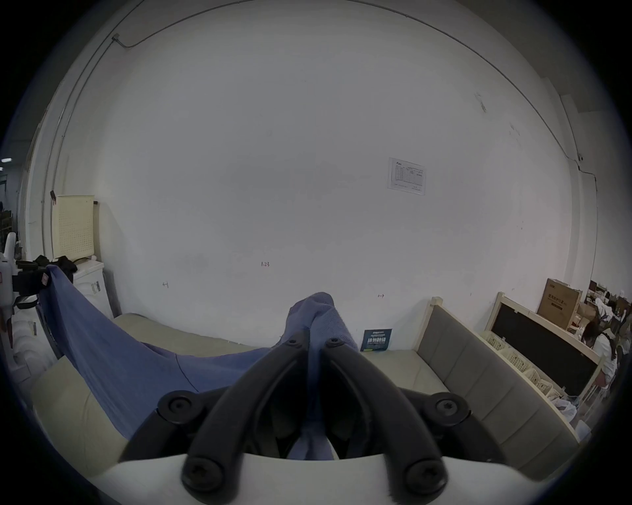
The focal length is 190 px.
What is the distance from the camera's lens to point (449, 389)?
55.6 cm

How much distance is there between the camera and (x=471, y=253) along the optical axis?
3.058 feet

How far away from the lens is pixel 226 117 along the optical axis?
725mm

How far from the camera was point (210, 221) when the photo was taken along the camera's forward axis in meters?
0.82

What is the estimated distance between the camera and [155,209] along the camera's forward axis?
31.02 inches

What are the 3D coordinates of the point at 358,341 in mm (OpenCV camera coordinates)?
(247, 514, 987)

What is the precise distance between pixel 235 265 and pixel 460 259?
50.73 inches

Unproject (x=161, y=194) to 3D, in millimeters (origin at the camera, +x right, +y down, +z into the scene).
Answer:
(-866, -328, 776)

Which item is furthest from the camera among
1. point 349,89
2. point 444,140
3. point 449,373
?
point 444,140

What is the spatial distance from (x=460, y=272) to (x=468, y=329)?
47.0cm

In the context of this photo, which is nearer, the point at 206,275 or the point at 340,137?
the point at 340,137

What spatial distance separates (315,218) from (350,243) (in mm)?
205

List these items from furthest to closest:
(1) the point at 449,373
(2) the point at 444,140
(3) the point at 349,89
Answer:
(2) the point at 444,140, (3) the point at 349,89, (1) the point at 449,373

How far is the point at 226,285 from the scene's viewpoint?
88.5 cm

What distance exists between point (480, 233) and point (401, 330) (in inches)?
32.35

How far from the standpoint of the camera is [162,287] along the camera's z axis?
2.851 feet

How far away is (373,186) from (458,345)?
85.8cm

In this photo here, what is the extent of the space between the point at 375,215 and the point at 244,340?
98.0cm

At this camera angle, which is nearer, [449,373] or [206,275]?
[449,373]

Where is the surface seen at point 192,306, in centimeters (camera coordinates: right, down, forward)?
(-71.7, 31.3, 89.7)

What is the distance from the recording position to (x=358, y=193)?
84.0cm

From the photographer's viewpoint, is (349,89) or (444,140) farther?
(444,140)

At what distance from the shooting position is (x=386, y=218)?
0.87 m
